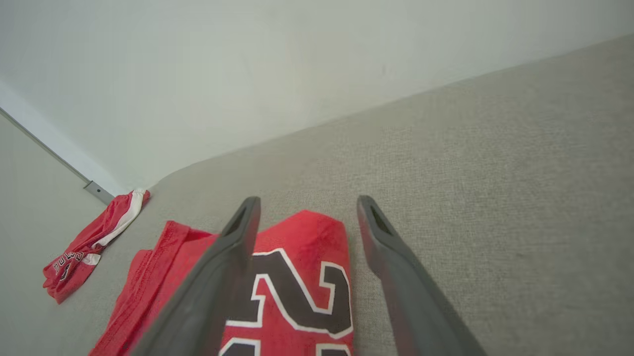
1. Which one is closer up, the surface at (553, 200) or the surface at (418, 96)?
The surface at (553, 200) is in front.
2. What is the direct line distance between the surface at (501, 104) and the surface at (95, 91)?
I get 950 mm.
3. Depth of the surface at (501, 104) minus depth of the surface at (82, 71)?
-425 mm, approximately.
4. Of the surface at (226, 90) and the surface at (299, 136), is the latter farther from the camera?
No.
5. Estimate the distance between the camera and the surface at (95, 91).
Around 682 mm.
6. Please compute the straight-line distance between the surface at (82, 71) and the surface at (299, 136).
Close to 716 mm.
